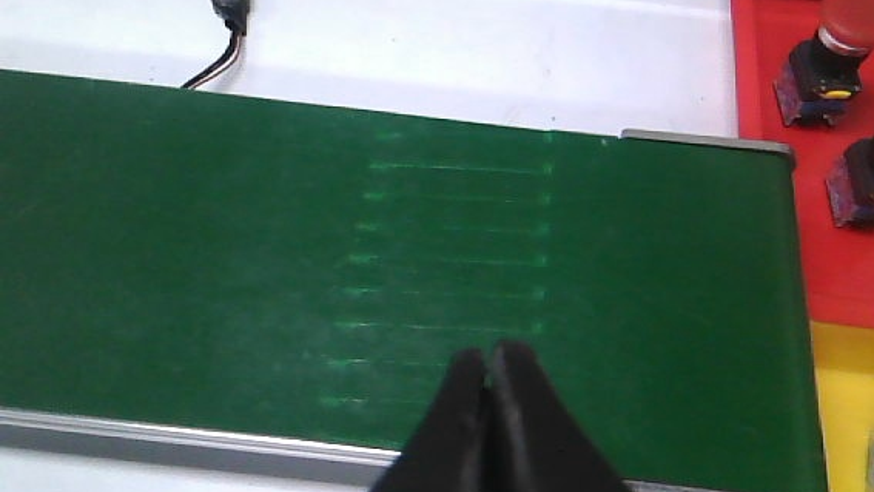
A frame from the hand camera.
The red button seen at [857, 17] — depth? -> 37.1 cm
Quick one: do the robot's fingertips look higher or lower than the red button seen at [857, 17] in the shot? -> Lower
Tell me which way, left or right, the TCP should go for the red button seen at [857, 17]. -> Right
